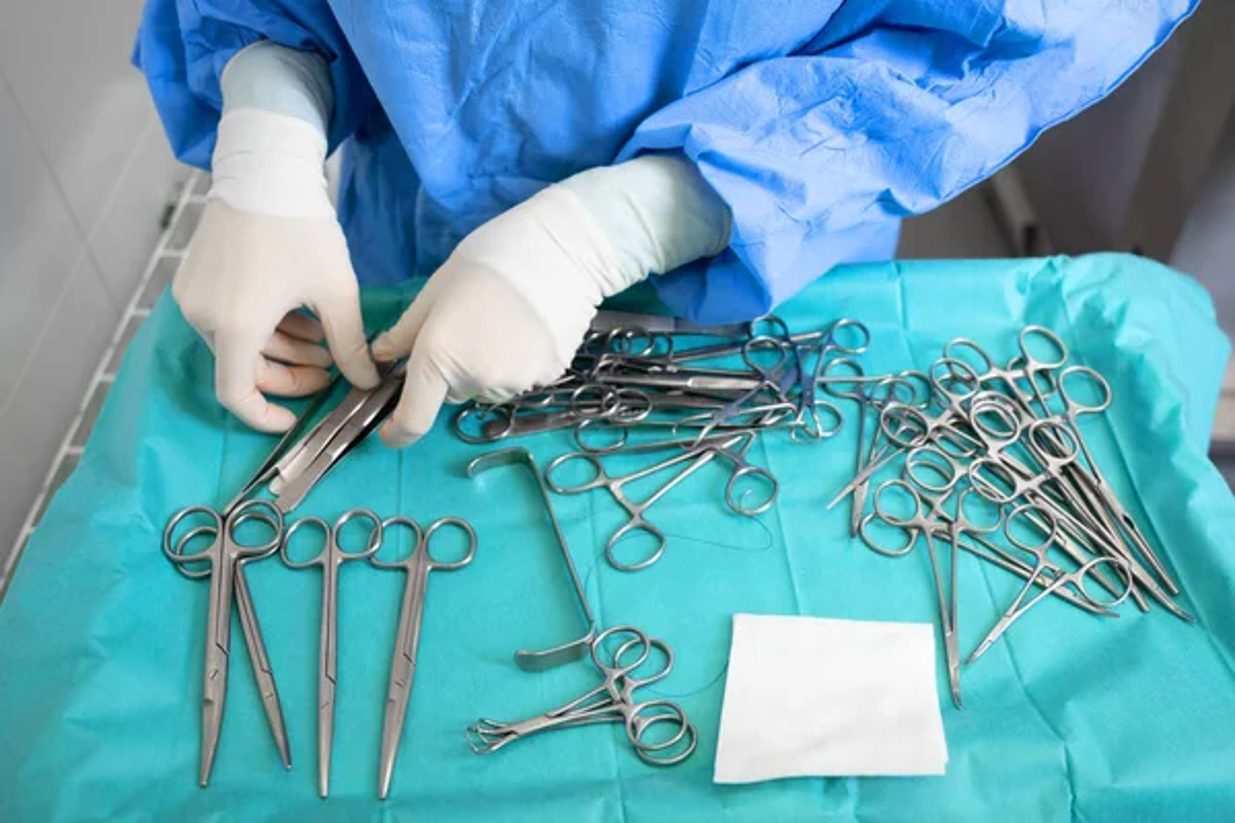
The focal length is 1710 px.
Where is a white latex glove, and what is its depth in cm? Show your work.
Pixel: (270, 249)
Edges: (266, 44), (278, 431)
Size in the image = √((278 − 266)² + (431 − 44)²) = 387 px
True size ≈ 23.1 cm
Distance from the camera = focal length × true size / size in the image = 1710 × 23.1 / 387 = 102.1 cm
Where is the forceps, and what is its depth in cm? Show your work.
Pixel: (330, 616)
Edges: (322, 795), (340, 517)
Size in the image = √((340 − 322)² + (795 − 517)²) = 279 px
True size ≈ 15.7 cm
Distance from the camera = focal length × true size / size in the image = 1710 × 15.7 / 279 = 96.2 cm
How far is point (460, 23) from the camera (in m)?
0.956
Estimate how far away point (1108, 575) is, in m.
1.014
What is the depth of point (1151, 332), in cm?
112.7
